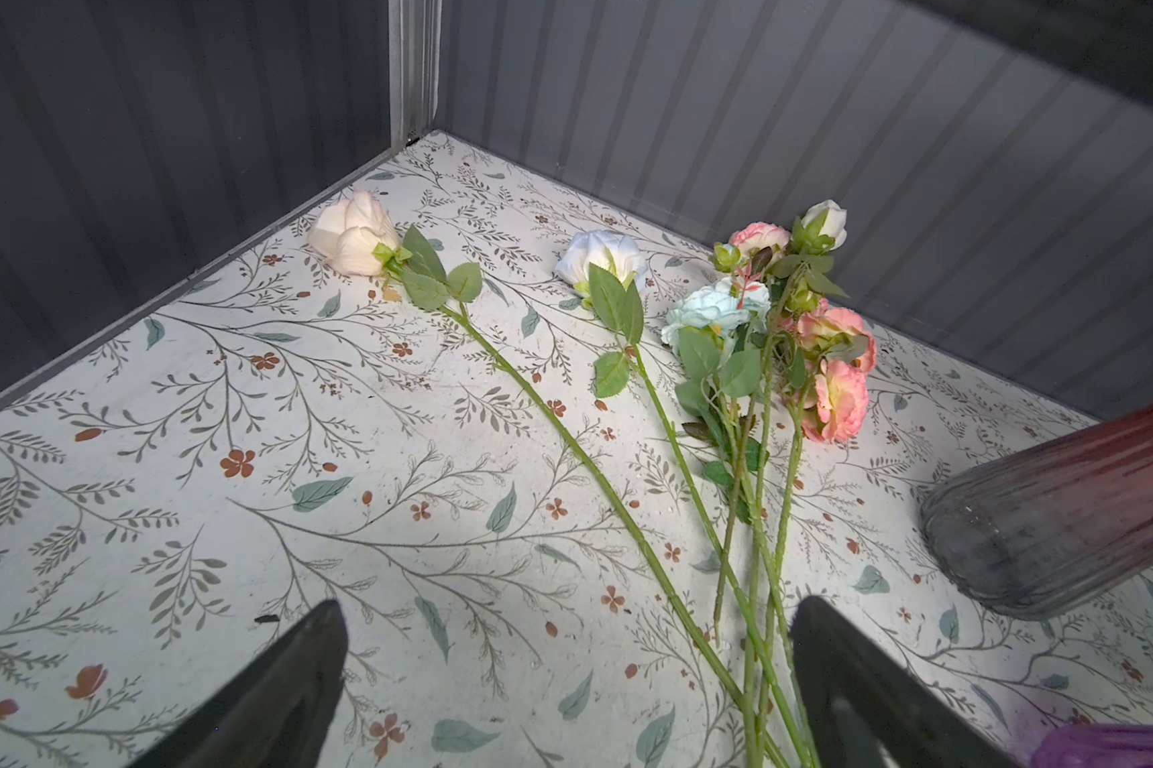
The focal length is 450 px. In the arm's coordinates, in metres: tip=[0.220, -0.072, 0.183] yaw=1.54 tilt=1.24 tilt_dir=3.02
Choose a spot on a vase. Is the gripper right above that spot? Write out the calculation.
Vase: at (1048, 523)
Spot straight below the gripper: (469, 742)
Gap right in the picture: about 0.359 m
Gap up in the picture: about 0.105 m
Picture right, in the arm's axes = (cos(yaw), sin(yaw)) = (cos(1.54), sin(1.54)) = (0.031, 1.000)
Picture up, in the arm's axes = (-sin(yaw), cos(yaw)) = (-1.000, 0.031)
Move = gap right * picture right + gap up * picture up = 0.359 * (0.031, 1.000) + 0.105 * (-1.000, 0.031) = (-0.094, 0.362) m
Goal = tip + move = (0.220, -0.072) + (-0.094, 0.362) = (0.126, 0.290) m
Distance to move = sqrt((-0.094)^2 + 0.362^2) = 0.374 m
Lined up (within 0.02 m)? 0.374 >= 0.02, so no
